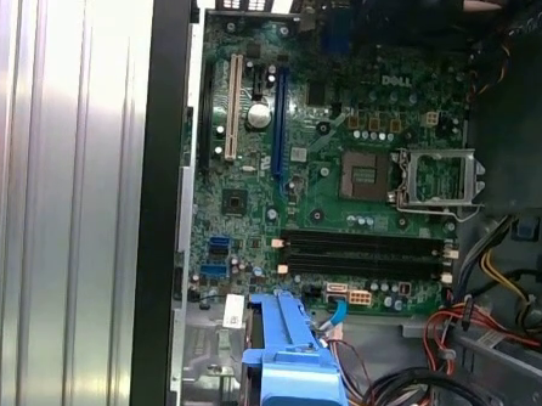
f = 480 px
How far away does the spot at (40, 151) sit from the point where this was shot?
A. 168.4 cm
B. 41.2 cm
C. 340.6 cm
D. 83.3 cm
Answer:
B. 41.2 cm
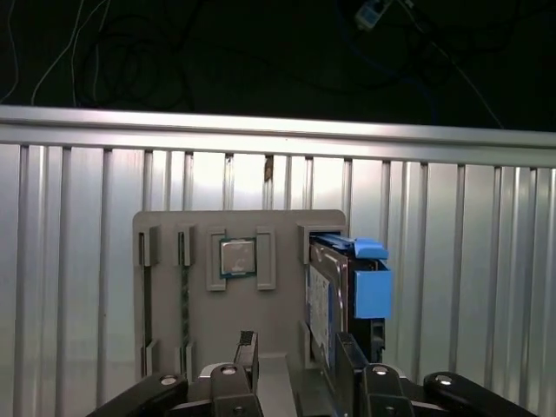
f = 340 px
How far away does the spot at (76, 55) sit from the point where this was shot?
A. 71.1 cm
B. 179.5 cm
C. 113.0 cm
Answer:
C. 113.0 cm
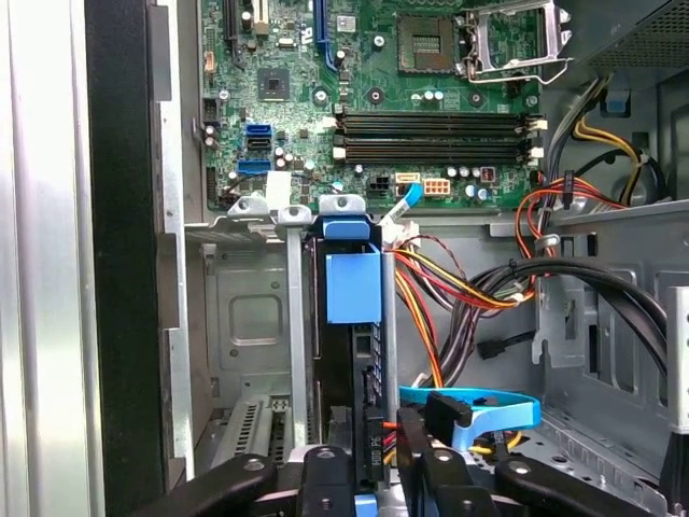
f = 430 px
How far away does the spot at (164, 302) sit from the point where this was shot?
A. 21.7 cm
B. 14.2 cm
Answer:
B. 14.2 cm
